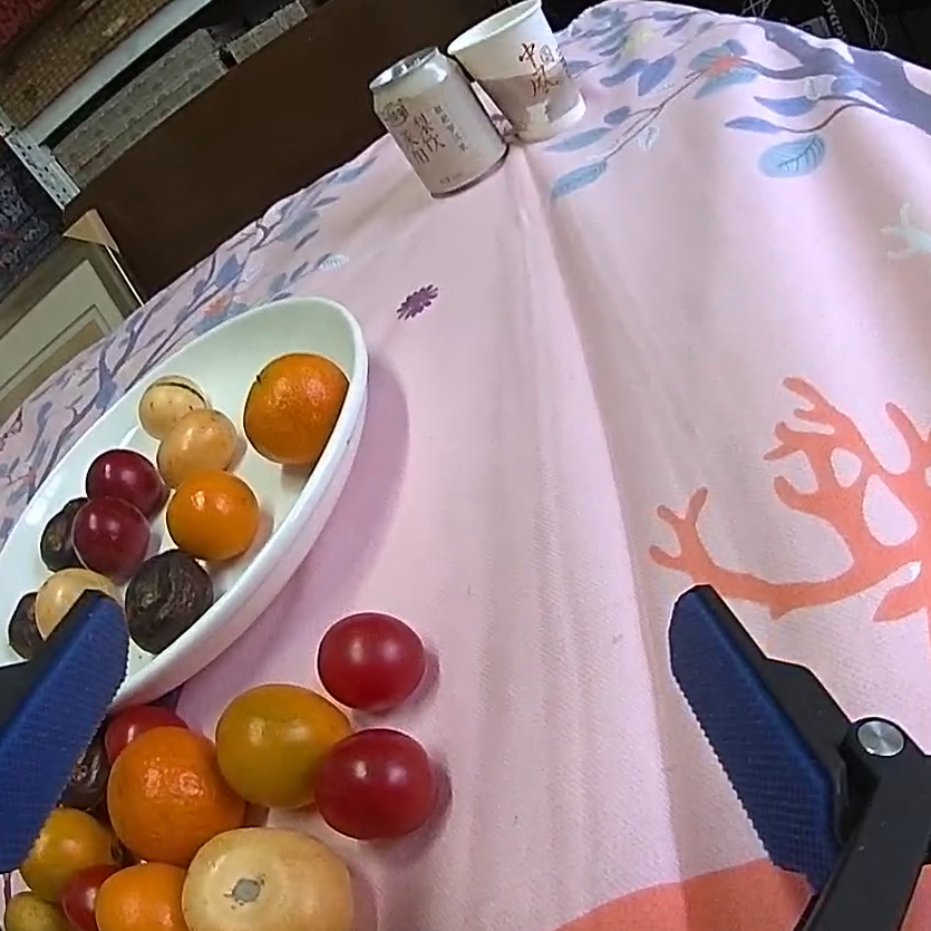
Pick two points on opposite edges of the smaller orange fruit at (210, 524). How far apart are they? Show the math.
Physical size ≈ 3.5 cm
Opposite edges: (200, 556), (228, 472)
Apparent size = √((228 - 200)² + (556 - 472)²) = 89 px
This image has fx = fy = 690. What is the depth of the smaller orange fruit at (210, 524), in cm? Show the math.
Distance = focal length · physical size / apparent size = 690 · 3.5 / 89 = 27.1 cm
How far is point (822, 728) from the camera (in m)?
0.07
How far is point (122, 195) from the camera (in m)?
1.20
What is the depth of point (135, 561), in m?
0.30
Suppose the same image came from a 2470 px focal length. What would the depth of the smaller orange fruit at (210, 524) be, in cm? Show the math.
Distance = focal length · physical size / apparent size = 2470 · 3.5 / 89 = 97.1 cm
